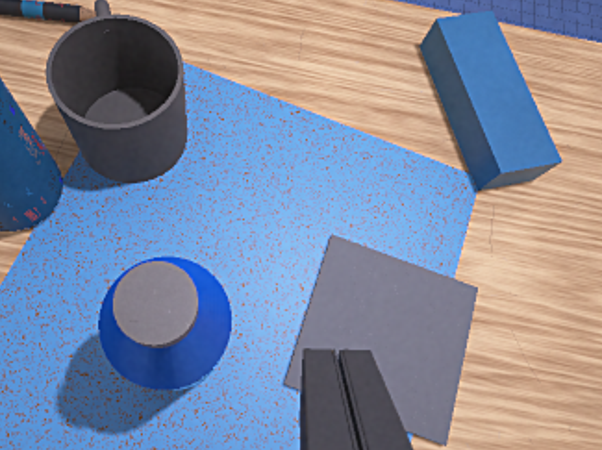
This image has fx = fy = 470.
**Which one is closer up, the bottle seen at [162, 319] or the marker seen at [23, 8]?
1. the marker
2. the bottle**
2

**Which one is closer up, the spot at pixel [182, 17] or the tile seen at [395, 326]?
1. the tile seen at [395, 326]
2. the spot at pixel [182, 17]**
1

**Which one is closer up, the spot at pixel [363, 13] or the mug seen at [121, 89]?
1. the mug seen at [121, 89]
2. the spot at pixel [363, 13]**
1

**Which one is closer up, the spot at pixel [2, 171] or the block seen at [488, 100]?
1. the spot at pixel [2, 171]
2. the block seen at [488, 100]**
1

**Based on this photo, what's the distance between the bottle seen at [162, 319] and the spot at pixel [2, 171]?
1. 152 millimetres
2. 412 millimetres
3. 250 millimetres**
1

